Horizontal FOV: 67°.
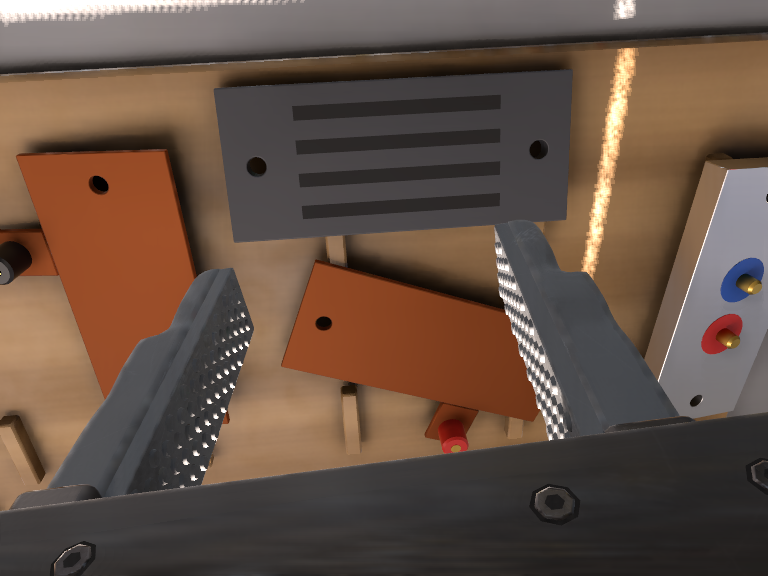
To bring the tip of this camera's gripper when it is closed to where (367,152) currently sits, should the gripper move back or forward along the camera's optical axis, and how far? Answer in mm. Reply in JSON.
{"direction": "forward", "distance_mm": 63}

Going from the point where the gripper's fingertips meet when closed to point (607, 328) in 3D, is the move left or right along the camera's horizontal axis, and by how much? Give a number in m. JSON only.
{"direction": "right", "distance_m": 0.043}

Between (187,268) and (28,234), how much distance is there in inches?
2.45

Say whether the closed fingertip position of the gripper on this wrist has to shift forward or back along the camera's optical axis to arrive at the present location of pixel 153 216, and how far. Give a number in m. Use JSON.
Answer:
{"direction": "forward", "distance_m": 0.068}

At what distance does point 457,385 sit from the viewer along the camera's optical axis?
0.28m

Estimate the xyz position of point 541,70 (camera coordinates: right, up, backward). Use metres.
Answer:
(0.059, 0.082, -0.220)

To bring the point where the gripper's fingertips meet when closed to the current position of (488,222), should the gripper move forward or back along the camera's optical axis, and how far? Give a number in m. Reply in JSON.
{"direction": "forward", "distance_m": 0.075}

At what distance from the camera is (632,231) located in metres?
0.26

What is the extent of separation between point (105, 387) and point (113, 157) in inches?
4.38

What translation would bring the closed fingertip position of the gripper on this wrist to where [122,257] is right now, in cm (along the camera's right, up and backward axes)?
(-9.9, 1.0, -7.8)

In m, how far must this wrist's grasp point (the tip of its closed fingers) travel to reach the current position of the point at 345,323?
0.10

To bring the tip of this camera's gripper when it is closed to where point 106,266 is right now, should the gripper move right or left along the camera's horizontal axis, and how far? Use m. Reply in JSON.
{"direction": "left", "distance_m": 0.107}

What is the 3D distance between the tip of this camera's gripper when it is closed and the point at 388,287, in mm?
95

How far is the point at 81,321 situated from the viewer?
247 mm

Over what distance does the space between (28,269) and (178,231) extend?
0.07 meters

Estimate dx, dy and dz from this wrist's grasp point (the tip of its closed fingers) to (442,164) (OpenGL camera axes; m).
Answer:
(0.026, 0.044, -0.067)

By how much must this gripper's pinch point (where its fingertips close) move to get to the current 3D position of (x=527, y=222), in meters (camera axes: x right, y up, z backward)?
(0.039, 0.013, 0.012)

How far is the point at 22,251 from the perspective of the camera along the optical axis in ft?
0.75

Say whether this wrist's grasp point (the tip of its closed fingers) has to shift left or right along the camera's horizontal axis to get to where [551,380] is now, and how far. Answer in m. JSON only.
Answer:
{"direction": "right", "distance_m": 0.031}

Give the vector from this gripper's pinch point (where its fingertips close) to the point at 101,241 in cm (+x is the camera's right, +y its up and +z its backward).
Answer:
(-10.6, 1.6, -7.5)
